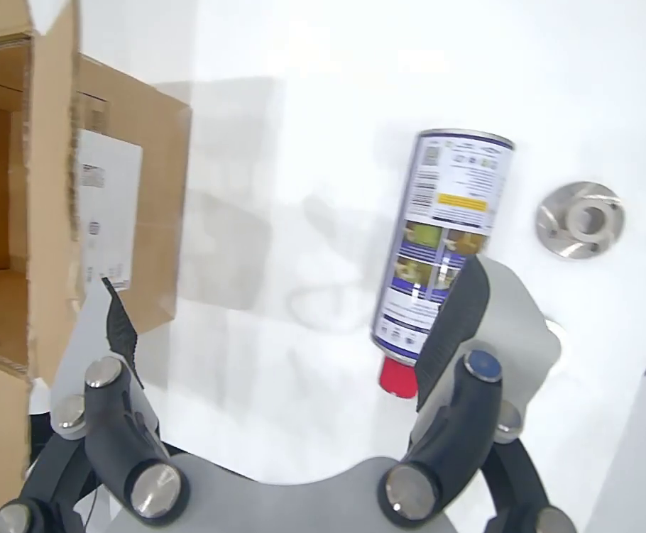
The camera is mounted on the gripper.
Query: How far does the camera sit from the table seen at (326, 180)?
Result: 31.2 centimeters
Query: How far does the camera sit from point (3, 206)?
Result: 41.8 centimeters
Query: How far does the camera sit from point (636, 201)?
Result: 24.7 centimeters
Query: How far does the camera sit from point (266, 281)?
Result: 35.1 centimeters
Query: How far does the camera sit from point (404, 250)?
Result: 24.8 centimeters
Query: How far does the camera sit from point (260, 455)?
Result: 38.9 centimeters
